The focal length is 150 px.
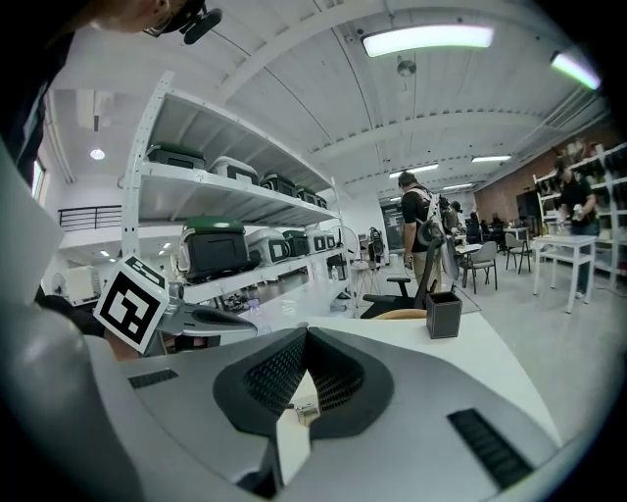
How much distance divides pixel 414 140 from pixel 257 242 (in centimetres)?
337.9

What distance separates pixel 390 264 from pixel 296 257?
14.384 feet

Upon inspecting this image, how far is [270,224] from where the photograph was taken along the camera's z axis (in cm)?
151.8

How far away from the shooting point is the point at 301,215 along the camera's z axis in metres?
1.387

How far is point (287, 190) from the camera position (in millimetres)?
1027

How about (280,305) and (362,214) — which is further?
(362,214)

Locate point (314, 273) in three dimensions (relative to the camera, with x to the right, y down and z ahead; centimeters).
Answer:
(5.5, 28.4, 214.8)

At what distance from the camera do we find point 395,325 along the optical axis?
1.544 ft

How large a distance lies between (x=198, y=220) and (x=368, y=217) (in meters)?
5.079

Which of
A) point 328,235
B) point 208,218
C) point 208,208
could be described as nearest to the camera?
point 208,218

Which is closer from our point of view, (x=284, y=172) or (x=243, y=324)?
(x=243, y=324)

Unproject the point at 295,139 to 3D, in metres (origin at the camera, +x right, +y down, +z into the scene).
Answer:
(-0.250, -1.803, 1.999)

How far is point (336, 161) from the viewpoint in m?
2.786

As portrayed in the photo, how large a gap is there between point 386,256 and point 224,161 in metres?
5.313

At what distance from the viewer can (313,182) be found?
5.197 feet

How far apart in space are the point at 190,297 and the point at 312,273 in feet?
5.982

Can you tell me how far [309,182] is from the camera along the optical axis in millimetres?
1568

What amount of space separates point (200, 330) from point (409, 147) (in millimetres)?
3844

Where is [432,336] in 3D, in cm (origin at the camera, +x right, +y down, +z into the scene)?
(35.8, 24.5, 33.0)

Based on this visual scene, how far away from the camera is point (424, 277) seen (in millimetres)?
802

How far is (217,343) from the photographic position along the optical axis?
14.9cm

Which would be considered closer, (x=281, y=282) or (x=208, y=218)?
(x=208, y=218)

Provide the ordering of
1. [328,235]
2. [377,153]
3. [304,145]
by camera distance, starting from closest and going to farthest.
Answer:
1. [328,235]
2. [304,145]
3. [377,153]
